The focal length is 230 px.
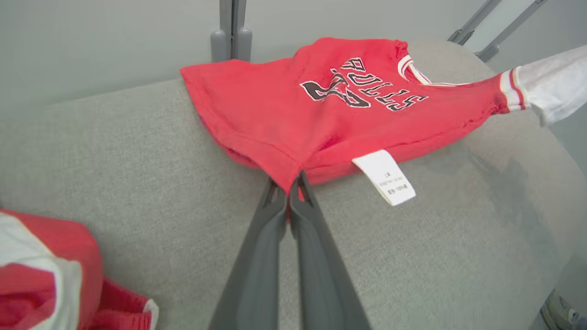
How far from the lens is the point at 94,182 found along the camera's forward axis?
22.5cm

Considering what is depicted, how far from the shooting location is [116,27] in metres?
0.45

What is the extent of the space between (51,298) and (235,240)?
132 millimetres

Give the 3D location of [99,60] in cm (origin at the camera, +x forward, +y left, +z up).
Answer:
(49.3, 43.9, 22.6)

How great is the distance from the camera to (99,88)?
547 millimetres

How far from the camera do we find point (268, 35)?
2.102 ft

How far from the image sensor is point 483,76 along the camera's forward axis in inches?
20.35

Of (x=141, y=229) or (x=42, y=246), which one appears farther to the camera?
(x=141, y=229)

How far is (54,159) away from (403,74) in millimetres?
504

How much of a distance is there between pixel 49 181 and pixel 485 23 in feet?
5.47

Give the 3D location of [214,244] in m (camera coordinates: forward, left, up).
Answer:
(0.217, 0.075, -0.083)

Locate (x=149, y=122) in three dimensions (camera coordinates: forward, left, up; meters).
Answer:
(0.276, 0.178, 0.045)

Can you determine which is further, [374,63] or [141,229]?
[374,63]

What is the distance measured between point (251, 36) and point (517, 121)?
2.166ft

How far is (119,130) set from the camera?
0.26 meters

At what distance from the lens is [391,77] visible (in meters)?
0.38

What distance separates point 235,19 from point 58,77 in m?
0.43

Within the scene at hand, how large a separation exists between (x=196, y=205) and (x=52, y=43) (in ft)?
1.68

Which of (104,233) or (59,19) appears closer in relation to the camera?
(104,233)

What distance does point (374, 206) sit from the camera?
272mm

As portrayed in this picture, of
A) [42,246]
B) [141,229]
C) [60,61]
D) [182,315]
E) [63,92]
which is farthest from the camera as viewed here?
[63,92]

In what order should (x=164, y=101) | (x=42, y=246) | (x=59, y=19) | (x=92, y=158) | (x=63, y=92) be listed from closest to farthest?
(x=42, y=246)
(x=92, y=158)
(x=164, y=101)
(x=59, y=19)
(x=63, y=92)

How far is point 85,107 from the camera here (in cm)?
27.6
